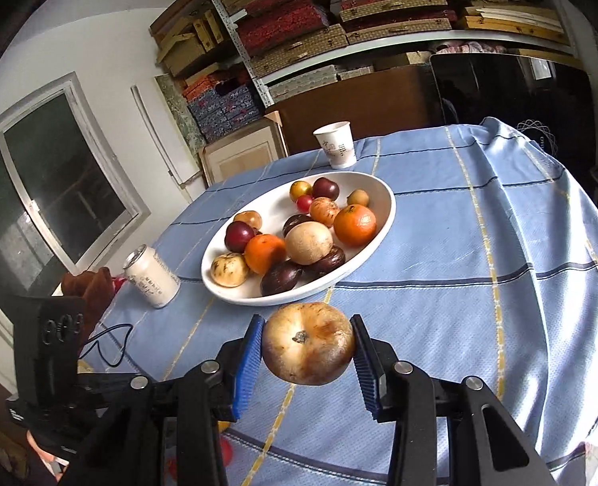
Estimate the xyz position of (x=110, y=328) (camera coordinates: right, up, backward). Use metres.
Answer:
(-0.376, -0.160, -0.357)

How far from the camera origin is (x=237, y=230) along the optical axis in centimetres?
28.7

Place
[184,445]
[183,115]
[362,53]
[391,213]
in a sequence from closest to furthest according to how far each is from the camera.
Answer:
[184,445], [391,213], [362,53], [183,115]

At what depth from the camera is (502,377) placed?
0.10 meters

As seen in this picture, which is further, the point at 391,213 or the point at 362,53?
the point at 362,53

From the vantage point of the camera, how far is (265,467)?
0.399ft

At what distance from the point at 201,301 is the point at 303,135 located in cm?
119.3

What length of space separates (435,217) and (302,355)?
0.784ft

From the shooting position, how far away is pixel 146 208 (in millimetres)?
1309

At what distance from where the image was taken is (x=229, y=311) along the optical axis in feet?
0.89

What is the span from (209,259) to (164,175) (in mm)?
1395

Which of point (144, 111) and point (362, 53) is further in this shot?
point (144, 111)

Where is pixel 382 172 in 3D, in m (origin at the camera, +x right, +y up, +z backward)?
(0.143, 0.123, -0.395)

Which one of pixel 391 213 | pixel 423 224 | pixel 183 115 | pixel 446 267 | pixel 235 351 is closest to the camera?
pixel 235 351

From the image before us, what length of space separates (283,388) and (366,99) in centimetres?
125.3

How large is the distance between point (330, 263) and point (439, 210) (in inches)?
6.27

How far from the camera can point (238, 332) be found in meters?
0.24

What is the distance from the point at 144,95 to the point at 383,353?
182.1 cm

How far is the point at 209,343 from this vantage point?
24.3 cm

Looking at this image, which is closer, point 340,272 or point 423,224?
point 340,272

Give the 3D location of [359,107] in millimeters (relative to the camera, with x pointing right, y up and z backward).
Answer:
(297, 687, -1082)

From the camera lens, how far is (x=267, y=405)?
166 mm

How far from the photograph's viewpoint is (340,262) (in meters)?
0.23
